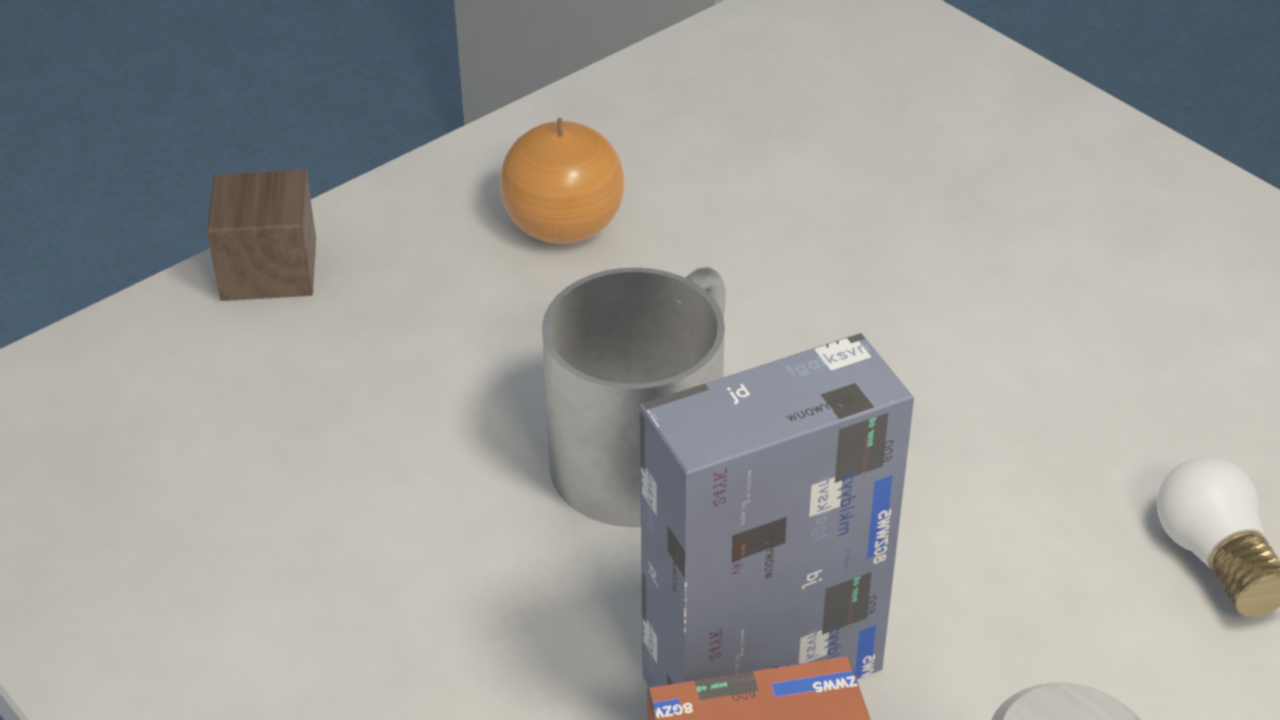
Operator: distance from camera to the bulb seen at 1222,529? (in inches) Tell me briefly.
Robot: Approximately 32.7 inches.
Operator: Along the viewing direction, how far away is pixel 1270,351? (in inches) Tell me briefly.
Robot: It's about 37.8 inches away.
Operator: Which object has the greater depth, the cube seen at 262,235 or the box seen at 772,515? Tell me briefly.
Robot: That would be the cube.
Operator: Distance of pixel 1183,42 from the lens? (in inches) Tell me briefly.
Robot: Looks like 108.3 inches.
